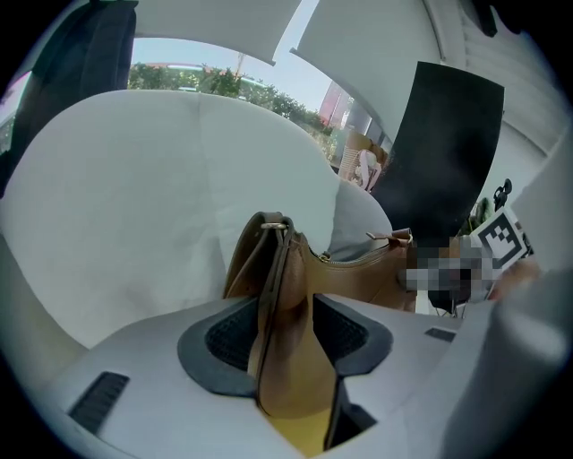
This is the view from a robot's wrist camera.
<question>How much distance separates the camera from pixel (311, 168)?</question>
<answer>Depth: 18.3 centimeters.</answer>
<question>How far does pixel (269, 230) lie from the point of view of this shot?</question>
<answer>The camera is 10.1 centimeters from pixel (269, 230).</answer>
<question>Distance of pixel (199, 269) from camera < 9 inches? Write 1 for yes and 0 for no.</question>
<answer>1</answer>
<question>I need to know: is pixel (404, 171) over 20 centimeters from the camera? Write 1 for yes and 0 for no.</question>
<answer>1</answer>
